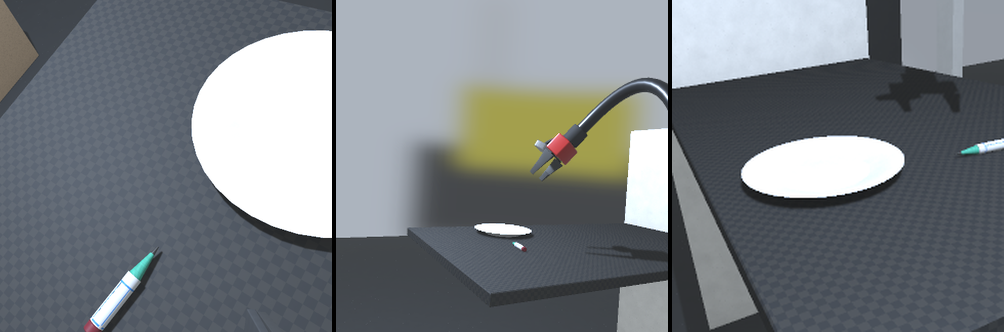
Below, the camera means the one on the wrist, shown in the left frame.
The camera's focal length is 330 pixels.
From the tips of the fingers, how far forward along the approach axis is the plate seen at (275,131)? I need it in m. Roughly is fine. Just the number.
0.28
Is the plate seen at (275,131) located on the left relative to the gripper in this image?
No
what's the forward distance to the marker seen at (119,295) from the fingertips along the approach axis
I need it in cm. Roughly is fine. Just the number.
20
